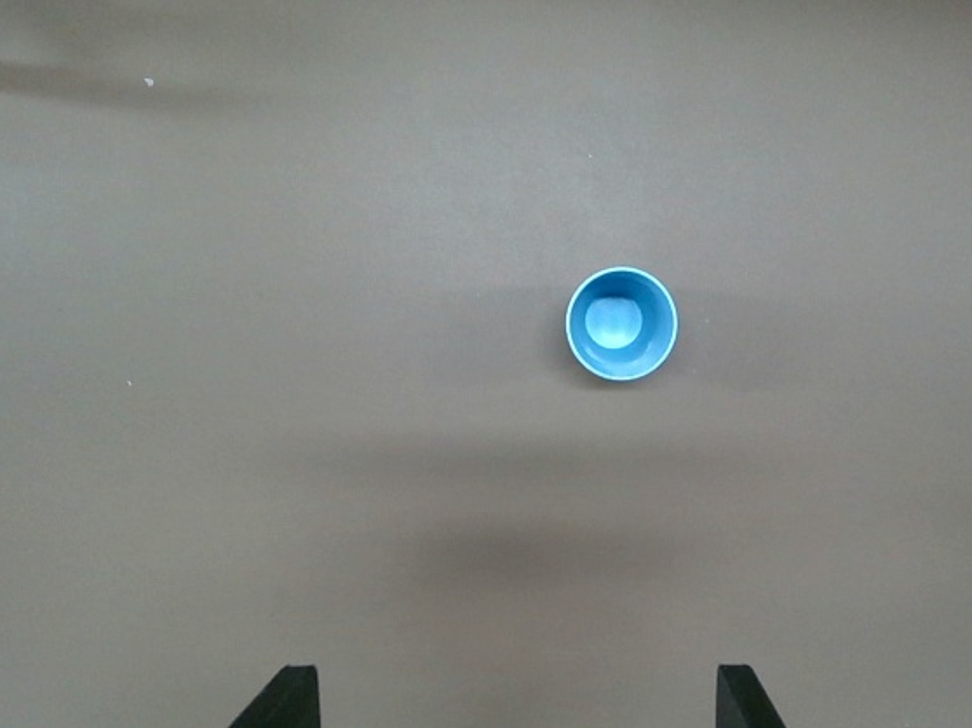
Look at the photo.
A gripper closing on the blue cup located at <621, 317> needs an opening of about 9.0 cm.
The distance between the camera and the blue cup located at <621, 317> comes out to 58.4 cm.
